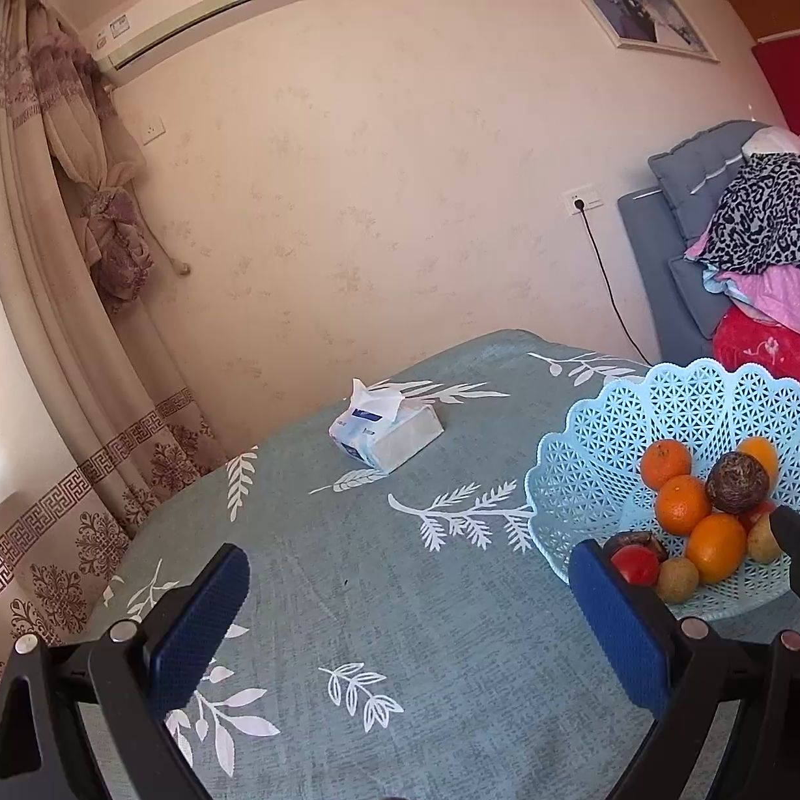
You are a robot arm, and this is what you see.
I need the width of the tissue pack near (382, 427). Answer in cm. That'd be about 8.5 cm.
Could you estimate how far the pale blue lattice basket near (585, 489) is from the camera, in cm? 26.7 cm, roughly.
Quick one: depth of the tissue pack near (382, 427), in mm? That's 442 mm.
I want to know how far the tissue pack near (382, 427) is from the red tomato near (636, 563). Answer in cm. Best guess: 31.6 cm.
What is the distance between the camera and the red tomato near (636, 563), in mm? It's about 169 mm away.
